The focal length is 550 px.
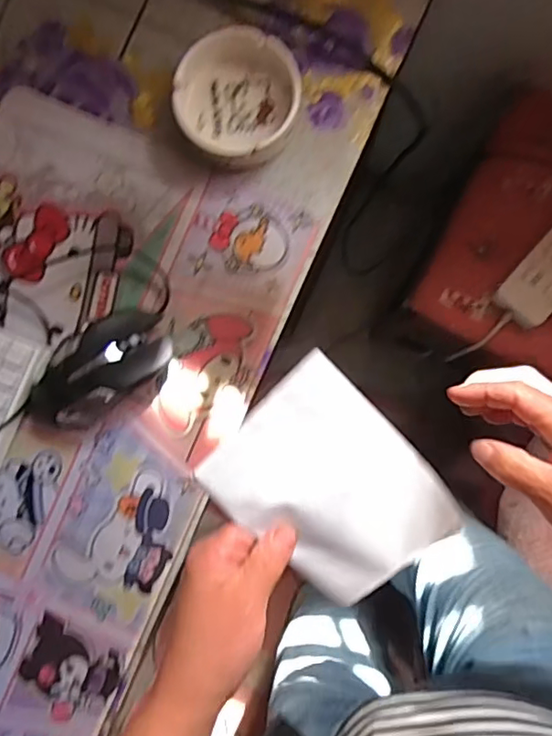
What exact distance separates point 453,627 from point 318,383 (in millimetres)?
360

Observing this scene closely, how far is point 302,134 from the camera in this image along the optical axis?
459 millimetres

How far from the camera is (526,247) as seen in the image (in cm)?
70.5

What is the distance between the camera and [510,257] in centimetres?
70.5

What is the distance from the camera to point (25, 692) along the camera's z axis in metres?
0.448

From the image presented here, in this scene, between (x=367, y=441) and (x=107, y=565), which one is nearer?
(x=367, y=441)

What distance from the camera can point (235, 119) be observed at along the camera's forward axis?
45.2 centimetres

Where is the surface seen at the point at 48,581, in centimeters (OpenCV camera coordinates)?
(-18.6, 17.5, 45.4)

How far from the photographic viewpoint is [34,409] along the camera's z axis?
446 millimetres

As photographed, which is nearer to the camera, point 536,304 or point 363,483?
point 363,483

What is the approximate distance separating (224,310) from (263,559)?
0.210 m

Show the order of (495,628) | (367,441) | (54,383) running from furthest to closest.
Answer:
(495,628)
(54,383)
(367,441)

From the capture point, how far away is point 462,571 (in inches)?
22.80

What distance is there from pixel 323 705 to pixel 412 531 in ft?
1.086

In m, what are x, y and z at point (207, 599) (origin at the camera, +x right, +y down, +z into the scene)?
(-0.037, 0.127, 0.303)

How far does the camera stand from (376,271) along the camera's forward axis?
1082mm

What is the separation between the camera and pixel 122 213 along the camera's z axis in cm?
45.9

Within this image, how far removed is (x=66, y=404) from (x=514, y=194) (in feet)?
1.956

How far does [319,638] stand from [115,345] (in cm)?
54.8

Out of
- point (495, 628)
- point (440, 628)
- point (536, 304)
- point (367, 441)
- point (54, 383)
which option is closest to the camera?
point (367, 441)

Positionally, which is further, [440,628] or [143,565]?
[440,628]

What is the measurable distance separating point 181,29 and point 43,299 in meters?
0.256

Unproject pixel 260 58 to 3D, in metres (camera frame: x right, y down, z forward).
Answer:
(-0.013, -0.246, 0.440)
